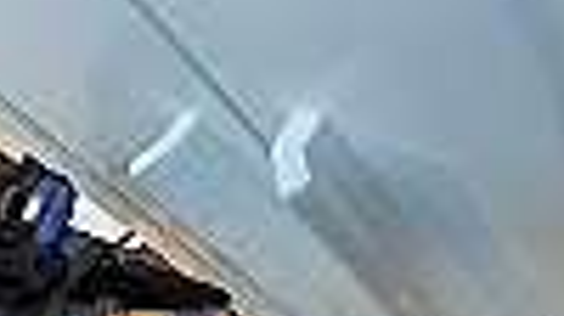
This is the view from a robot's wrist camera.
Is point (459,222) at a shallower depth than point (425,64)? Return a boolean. false
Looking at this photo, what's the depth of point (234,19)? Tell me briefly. The camera is separated from point (234,19) by 13.0cm.
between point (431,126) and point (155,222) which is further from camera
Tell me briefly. When point (431,126) and point (155,222) are compared by camera distance, the farther is point (155,222).
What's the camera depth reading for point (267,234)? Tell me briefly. Looking through the camera, point (267,234) is about 22.1cm away.
